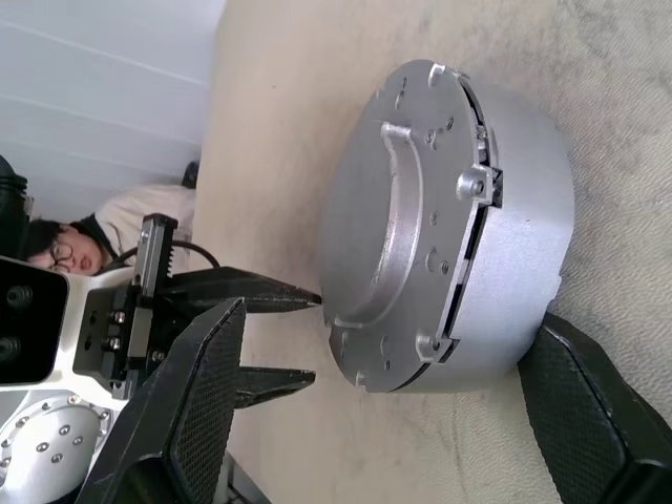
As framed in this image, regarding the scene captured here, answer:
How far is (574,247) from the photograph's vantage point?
3.95 inches

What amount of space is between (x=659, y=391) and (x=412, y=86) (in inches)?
3.47

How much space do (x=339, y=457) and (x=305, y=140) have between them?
18.2 cm

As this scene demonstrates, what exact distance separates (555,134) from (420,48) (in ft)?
0.309

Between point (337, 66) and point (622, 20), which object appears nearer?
point (622, 20)

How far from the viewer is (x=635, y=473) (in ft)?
0.198

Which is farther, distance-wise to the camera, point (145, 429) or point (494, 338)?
point (494, 338)

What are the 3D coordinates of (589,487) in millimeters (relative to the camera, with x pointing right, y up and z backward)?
(43, -39, -68)

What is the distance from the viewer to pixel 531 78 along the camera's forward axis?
0.389 feet

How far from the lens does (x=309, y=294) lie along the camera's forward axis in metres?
0.155

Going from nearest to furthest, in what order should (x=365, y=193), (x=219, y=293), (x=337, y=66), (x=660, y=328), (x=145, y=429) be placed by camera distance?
1. (x=145, y=429)
2. (x=660, y=328)
3. (x=365, y=193)
4. (x=219, y=293)
5. (x=337, y=66)

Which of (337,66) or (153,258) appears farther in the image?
(337,66)

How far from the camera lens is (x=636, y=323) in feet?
0.283

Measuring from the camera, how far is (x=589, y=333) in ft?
0.309

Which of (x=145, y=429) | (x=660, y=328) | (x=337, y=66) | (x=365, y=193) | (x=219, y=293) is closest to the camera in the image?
(x=145, y=429)

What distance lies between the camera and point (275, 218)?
0.975 ft

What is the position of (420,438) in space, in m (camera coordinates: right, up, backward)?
(0.031, -0.064, -0.142)

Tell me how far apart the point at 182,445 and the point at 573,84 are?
121mm

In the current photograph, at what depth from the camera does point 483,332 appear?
8.5cm

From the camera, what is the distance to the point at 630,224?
89mm

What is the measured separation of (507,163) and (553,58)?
5.4 centimetres

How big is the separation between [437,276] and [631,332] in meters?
0.043

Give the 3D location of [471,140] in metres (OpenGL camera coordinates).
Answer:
(0.028, 0.023, -0.083)
